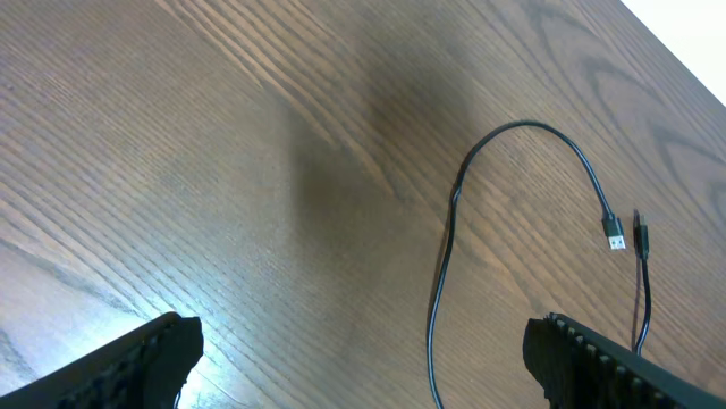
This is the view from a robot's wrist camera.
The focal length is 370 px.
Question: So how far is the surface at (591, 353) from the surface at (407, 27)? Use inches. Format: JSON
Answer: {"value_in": 12.6}

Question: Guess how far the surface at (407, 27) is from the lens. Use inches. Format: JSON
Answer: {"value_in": 13.1}

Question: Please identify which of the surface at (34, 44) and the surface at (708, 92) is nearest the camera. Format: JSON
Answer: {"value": "surface at (34, 44)"}

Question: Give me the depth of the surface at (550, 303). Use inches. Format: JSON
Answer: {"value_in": 13.3}

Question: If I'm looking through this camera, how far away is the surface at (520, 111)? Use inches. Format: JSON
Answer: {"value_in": 13.9}

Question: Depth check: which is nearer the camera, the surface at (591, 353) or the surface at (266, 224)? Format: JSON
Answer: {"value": "surface at (591, 353)"}

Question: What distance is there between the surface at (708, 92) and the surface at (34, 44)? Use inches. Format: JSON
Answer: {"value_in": 25.8}

